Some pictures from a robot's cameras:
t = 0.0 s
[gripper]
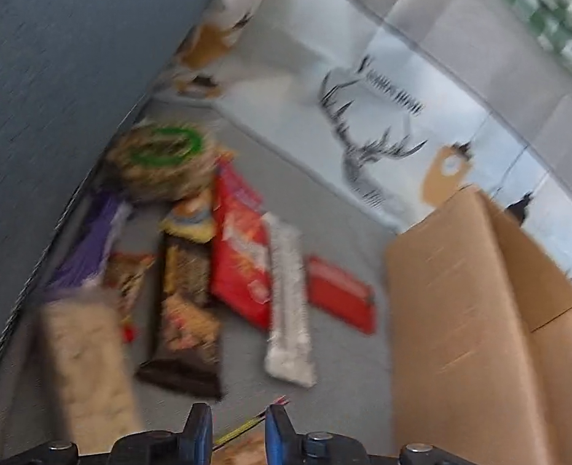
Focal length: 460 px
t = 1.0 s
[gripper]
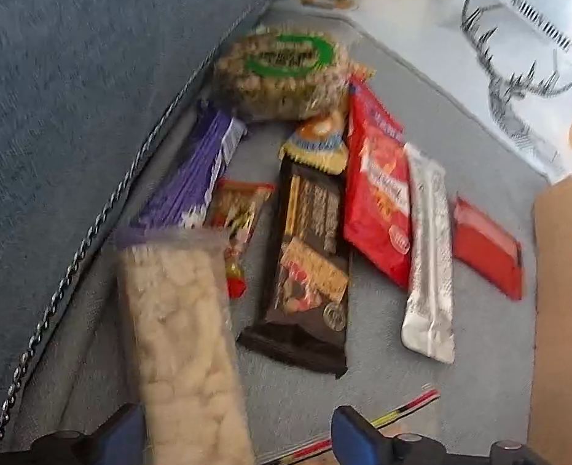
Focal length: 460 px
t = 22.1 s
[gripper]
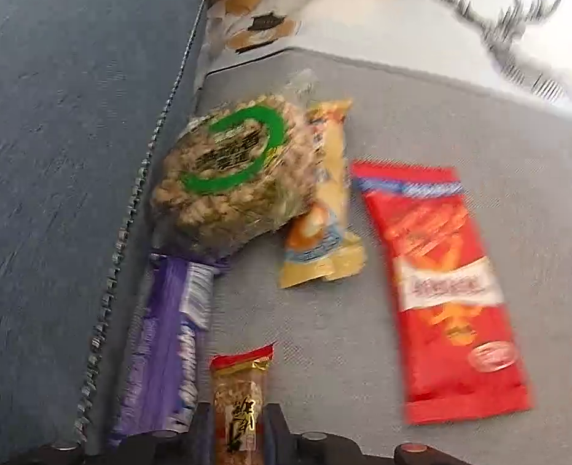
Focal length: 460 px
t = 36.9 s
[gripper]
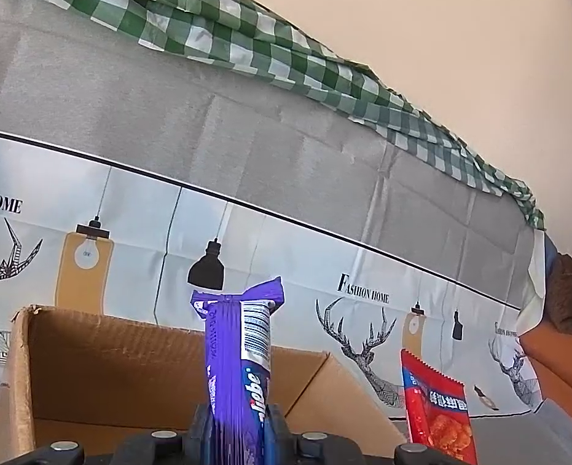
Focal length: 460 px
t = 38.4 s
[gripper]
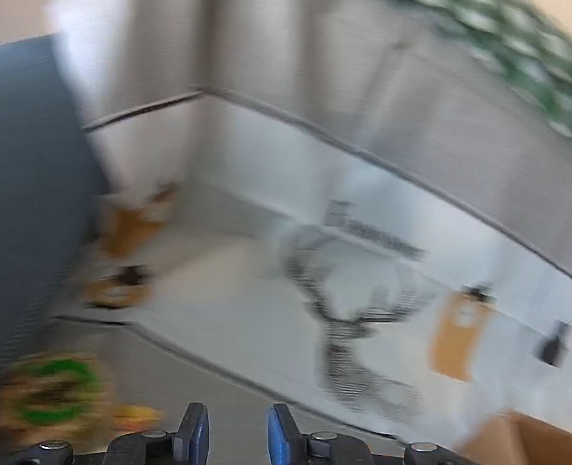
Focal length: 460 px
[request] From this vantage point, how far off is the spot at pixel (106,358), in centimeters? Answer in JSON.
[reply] {"estimate_cm": 31.3}
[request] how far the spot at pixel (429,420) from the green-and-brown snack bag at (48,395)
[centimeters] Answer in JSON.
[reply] {"estimate_cm": 36.6}
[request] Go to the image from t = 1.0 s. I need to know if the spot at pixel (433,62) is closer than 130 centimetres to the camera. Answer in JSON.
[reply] {"estimate": true}
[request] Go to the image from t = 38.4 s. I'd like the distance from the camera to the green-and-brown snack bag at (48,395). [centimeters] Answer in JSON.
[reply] {"estimate_cm": 23.7}
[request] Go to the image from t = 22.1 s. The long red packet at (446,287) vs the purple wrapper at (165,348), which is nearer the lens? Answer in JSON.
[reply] {"estimate": "purple wrapper"}
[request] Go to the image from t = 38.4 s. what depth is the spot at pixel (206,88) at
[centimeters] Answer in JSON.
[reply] {"estimate_cm": 42.4}
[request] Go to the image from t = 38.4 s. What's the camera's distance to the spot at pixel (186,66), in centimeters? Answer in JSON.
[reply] {"estimate_cm": 38.6}
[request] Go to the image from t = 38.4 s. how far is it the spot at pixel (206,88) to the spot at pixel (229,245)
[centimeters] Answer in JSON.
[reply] {"estimate_cm": 16.5}
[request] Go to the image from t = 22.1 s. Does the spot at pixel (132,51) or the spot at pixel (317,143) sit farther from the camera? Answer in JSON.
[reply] {"estimate": "spot at pixel (317,143)"}
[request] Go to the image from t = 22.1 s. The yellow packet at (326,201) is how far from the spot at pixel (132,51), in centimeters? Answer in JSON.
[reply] {"estimate_cm": 11.0}
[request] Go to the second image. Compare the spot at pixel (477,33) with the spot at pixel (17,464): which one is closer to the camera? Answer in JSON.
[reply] {"estimate": "spot at pixel (17,464)"}
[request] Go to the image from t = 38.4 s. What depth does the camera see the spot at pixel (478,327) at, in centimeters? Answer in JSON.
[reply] {"estimate_cm": 53.5}
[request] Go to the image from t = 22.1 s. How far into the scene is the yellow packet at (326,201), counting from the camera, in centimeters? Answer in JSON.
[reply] {"estimate_cm": 21.4}
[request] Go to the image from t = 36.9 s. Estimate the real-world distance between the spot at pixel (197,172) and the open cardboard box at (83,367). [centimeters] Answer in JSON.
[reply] {"estimate_cm": 33.8}
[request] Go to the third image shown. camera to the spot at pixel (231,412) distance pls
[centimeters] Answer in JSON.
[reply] {"estimate_cm": 13.6}
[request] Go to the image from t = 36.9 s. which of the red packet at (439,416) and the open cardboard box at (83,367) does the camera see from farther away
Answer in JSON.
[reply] {"estimate": "open cardboard box"}
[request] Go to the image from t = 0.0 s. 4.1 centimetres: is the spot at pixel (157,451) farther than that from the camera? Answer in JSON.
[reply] {"estimate": true}
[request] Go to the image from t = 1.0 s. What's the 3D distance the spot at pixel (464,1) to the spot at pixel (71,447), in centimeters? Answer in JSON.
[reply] {"estimate_cm": 57.5}
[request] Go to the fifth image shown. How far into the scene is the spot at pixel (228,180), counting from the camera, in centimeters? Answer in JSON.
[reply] {"estimate_cm": 45.3}
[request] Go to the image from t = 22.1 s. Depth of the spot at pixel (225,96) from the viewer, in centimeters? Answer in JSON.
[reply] {"estimate_cm": 30.2}
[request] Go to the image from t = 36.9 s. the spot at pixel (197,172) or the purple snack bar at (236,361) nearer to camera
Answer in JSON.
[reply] {"estimate": "purple snack bar at (236,361)"}
